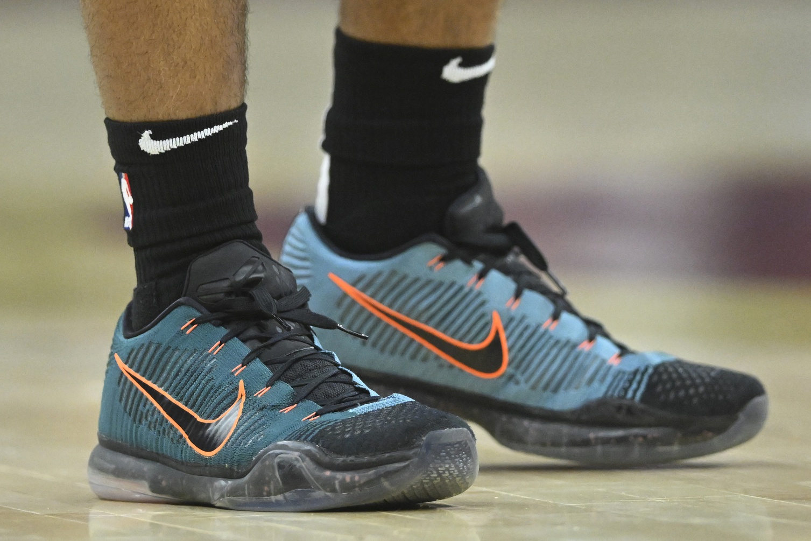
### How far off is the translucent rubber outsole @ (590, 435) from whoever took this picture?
92.6 cm

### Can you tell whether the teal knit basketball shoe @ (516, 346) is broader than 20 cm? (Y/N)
N

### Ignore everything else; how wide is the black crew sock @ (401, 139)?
9.6 cm

